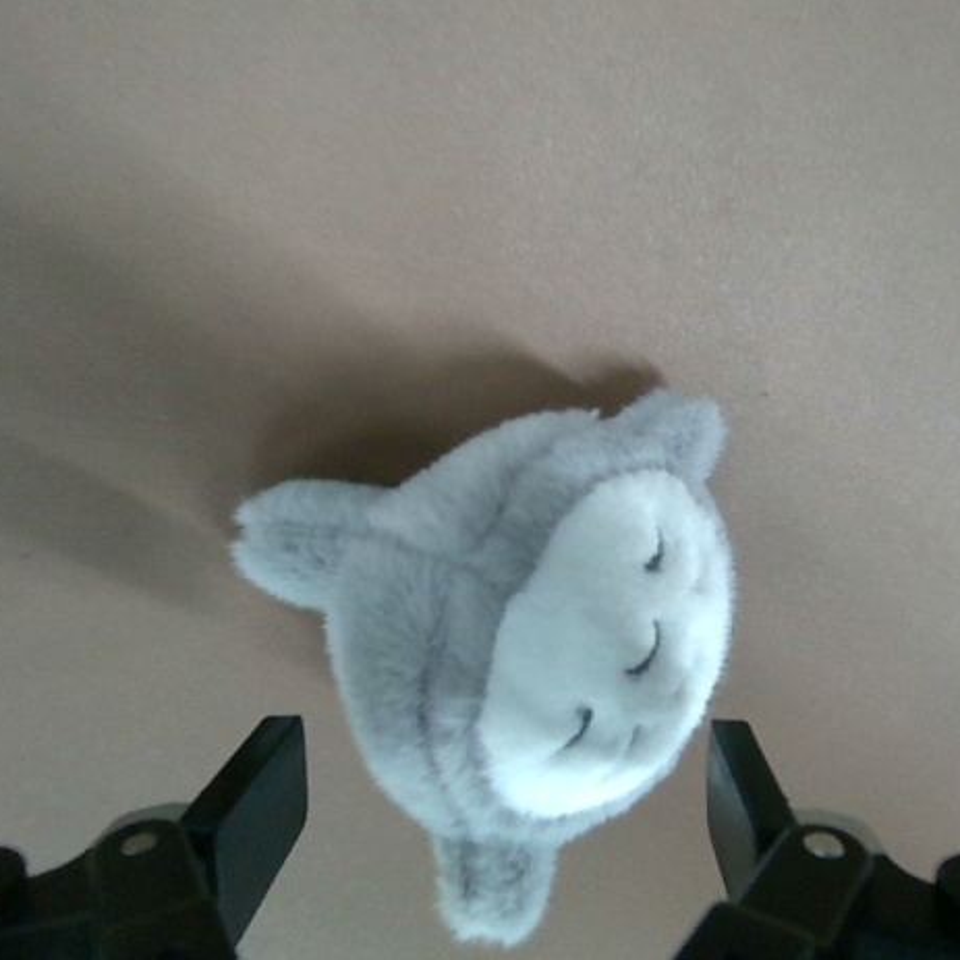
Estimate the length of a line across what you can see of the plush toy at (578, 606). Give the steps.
Real size ≈ 8.7 cm
Edge pixels: (355, 737), (720, 523)
Size in pixels = √((720 − 355)² + (737 − 523)²) = 423 px
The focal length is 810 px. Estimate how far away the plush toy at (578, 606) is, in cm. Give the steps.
Depth = focal length × real size / size in pixels = 810 × 8.7 / 423 = 16.7 cm
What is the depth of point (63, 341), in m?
0.161
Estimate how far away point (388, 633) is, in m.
0.156
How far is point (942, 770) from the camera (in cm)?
27.7
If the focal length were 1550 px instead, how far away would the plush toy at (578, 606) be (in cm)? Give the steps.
Depth = focal length × real size / size in pixels = 1550 × 8.7 / 423 = 31.9 cm
